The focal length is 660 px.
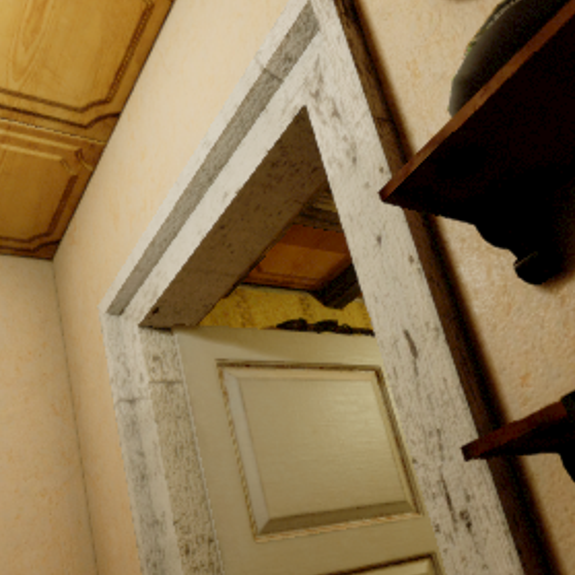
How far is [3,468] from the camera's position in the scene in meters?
2.68

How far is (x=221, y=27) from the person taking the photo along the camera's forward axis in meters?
2.05

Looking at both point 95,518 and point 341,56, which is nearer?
point 341,56

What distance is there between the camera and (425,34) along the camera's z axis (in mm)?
1360

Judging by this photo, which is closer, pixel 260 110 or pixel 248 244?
pixel 260 110

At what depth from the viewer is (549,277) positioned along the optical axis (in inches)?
41.3

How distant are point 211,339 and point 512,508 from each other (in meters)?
1.64

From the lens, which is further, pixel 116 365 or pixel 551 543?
pixel 116 365

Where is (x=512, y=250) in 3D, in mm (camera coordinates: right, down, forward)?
(361, -52, 1071)

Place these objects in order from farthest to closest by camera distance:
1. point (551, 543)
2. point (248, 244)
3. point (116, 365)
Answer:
point (116, 365) → point (248, 244) → point (551, 543)

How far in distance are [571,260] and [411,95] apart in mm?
512

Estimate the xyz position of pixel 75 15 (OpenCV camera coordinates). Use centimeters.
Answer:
(-66, -82, 230)

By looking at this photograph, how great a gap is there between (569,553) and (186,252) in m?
1.48

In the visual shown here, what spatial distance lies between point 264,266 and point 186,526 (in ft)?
6.56

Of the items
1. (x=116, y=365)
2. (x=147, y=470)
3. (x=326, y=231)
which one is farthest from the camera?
(x=326, y=231)

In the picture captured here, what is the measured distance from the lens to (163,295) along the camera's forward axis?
2266mm

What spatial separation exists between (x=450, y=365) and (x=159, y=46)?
5.67ft

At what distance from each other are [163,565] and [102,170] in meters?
1.59

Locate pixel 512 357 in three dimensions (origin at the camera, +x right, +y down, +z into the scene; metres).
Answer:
(0.38, 0.12, 1.09)

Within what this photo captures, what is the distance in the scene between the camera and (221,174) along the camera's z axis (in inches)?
77.6

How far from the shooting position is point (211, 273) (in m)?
2.21

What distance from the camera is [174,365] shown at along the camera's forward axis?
94.2 inches

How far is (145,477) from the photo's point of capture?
225 cm
